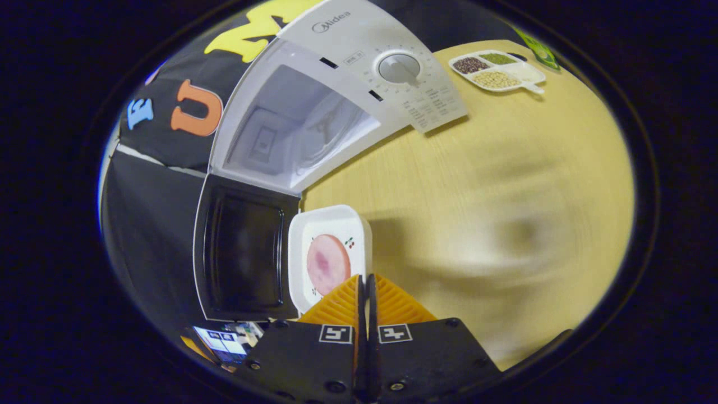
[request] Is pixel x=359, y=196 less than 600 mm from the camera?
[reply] yep
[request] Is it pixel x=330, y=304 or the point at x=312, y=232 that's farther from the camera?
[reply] It's the point at x=312, y=232.
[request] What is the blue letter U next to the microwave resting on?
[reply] The U is orange, not blue; it's on a black surface.
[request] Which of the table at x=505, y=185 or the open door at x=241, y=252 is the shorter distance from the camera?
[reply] The table is closer to the camera.
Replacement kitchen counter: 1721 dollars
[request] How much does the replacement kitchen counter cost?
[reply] The replacement kitchen counter costs 1721 dollars.
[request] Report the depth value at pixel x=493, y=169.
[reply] 160 mm.
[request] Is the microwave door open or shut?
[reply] Open
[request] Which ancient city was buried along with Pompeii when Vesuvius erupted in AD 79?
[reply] Herculaneum
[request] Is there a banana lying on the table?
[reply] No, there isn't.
